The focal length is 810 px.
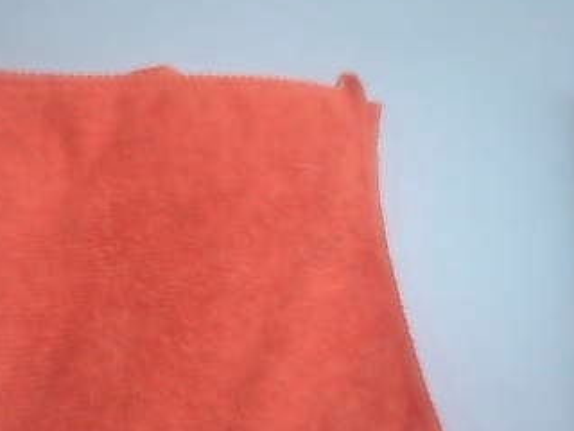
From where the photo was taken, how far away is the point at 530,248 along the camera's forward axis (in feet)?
1.016

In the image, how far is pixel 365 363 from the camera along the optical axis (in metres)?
0.249

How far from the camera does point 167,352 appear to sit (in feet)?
0.785

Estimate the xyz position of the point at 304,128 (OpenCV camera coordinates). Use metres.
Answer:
(0.006, -0.030, 0.281)

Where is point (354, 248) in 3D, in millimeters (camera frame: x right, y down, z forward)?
(22, 11, 270)

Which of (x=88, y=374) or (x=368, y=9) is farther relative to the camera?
(x=368, y=9)

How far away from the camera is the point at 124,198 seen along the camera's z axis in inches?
10.20

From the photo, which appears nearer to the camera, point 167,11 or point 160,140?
point 160,140

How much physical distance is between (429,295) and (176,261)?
3.71 inches

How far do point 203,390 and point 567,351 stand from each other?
0.135 meters

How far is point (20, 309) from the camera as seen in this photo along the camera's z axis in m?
0.240

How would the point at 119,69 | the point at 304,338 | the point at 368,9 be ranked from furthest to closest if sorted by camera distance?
the point at 368,9
the point at 119,69
the point at 304,338

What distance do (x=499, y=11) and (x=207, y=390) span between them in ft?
0.732

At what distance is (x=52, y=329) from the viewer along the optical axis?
0.785 ft

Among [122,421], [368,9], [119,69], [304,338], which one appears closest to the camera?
[122,421]

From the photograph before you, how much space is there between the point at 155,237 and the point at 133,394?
49 millimetres

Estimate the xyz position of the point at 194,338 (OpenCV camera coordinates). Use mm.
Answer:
(-27, 36, 242)

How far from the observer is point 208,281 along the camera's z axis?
251mm

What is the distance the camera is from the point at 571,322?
0.299 meters

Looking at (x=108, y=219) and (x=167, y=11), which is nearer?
(x=108, y=219)

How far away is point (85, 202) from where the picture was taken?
257 mm

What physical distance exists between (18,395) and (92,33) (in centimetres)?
14.5

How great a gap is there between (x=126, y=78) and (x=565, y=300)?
177mm
